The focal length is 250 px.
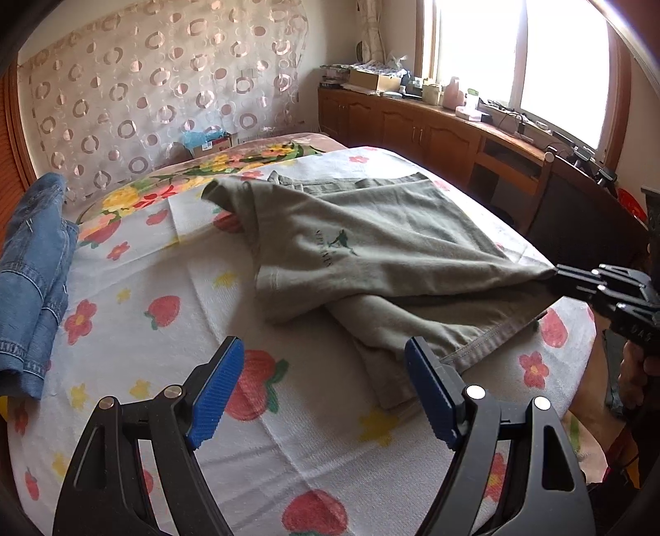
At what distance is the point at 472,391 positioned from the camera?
0.216ft

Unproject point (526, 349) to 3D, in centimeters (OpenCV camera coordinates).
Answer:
(17.5, 6.0, 16.6)

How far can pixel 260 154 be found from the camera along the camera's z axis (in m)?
1.182

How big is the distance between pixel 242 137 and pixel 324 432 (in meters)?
2.210

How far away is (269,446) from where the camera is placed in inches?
5.01

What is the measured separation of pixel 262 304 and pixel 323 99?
233.2 cm

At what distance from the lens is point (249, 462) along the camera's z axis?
119 millimetres

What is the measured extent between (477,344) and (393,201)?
20.2 cm

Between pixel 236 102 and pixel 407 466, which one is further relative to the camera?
pixel 236 102

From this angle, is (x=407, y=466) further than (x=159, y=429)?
Yes

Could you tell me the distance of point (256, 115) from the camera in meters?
1.737

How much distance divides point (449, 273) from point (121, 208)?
1.243 m

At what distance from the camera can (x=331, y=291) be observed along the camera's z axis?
0.594 feet

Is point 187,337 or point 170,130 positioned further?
point 170,130

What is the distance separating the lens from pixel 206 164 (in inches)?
44.09

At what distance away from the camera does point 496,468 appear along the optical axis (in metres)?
0.106

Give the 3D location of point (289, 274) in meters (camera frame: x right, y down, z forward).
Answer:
(-0.026, -0.005, 0.195)

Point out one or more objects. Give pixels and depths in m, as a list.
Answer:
- flowered sheet (165, 313): 0.190 m
